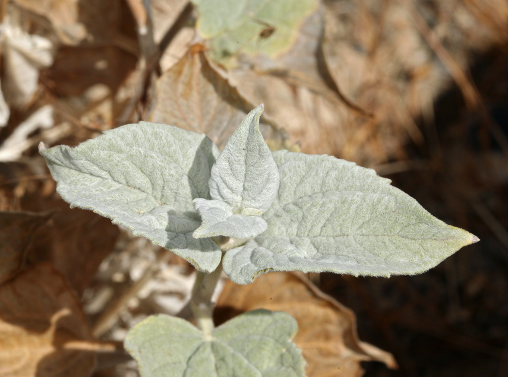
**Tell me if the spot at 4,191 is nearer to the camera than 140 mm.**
No

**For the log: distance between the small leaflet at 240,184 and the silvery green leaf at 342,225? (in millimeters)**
19

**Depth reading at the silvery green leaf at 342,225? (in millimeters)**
117

